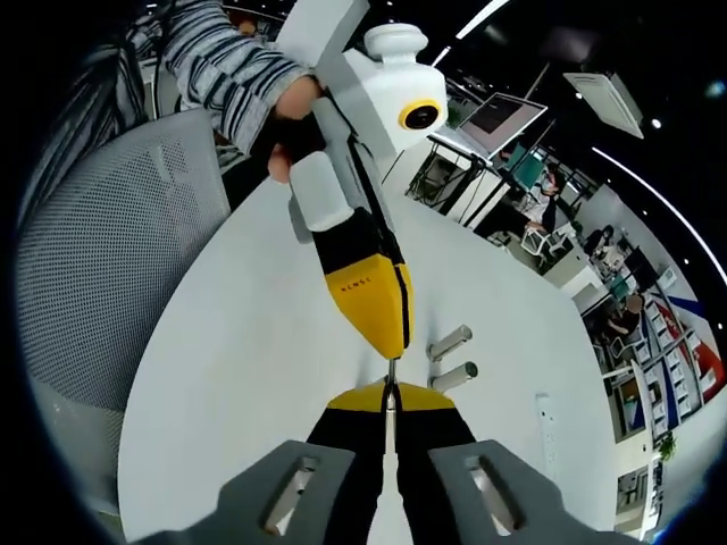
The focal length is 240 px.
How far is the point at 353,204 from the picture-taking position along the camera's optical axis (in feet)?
0.314

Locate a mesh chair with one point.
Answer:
(102,262)

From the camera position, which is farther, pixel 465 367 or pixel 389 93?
pixel 465 367

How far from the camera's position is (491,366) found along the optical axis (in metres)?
0.333

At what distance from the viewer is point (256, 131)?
0.416 ft

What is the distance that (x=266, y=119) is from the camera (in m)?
0.119

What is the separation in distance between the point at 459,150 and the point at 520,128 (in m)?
0.187

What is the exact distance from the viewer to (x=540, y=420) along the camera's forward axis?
0.301 m

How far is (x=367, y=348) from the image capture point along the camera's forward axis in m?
0.264

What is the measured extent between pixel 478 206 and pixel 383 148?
6.643 ft

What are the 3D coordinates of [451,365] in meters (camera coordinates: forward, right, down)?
(0.301, 0.099, 0.119)

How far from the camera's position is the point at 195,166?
20.5 cm

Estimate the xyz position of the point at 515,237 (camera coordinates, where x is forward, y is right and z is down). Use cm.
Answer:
(210.2, 136.7, -40.0)

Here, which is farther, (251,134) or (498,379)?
(498,379)

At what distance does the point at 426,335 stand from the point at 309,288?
6.50 inches

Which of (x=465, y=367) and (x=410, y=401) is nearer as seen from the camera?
(x=410, y=401)

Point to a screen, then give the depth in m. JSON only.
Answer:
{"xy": [504, 112], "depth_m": 0.521}

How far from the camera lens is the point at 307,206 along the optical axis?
9.4 centimetres

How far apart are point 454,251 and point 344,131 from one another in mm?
426
